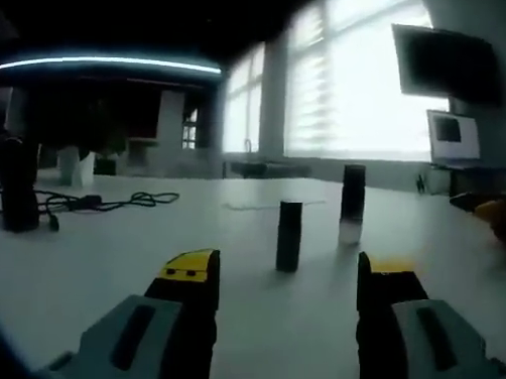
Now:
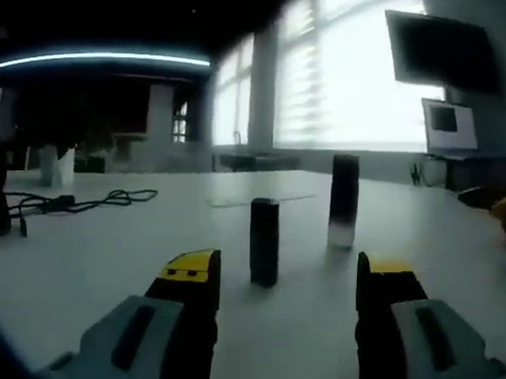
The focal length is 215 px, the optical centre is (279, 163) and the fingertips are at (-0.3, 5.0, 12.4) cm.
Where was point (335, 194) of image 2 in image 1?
[345, 199]
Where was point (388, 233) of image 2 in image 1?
[394, 238]
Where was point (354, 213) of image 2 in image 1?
[361, 216]
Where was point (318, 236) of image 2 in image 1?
[326, 240]
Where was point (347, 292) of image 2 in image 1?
[349, 292]
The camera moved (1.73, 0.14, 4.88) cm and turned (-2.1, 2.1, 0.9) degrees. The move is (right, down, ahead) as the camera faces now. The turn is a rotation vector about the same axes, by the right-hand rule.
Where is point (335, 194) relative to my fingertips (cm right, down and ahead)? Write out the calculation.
In image 1: (345, 199)
Lens distortion: small
With the camera's turn undone = (345, 199) rotated by (2.1, -2.1, -0.9) degrees = (337, 190)
Parallax in y = 190 − 194 = -4 px, too small to triangulate
Depth ≈ 26.0 cm
Right of the camera = (x − centre x) × depth ÷ focal length = (335 − 279) × 26.0 ÷ 215 = 6.8 cm
Down from the camera = (y − centre y) × depth ÷ focal length = (194 − 163) × 26.0 ÷ 215 = 3.7 cm
From the fingertips = (right, down, depth) − fingertips = (6.8, 3.7, 26.0) − (-0.3, 5.0, 12.4) = (7.1, -1.3, 13.6) cm
Is that point where the fingertips would close? no
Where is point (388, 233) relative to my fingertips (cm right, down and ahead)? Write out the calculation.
In image 1: (394, 238)
Lens distortion: too large to triangulate
Depth ≈ 30.4 cm
Right of the camera ≈ 17.7 cm
Down from the camera ≈ 11.4 cm
From the fingertips = (right, down, depth) − fingertips = (17.7, 11.4, 30.4) − (-0.3, 5.0, 12.4) = (18.0, 6.4, 18.0) cm
Is that point where the fingertips would close? no
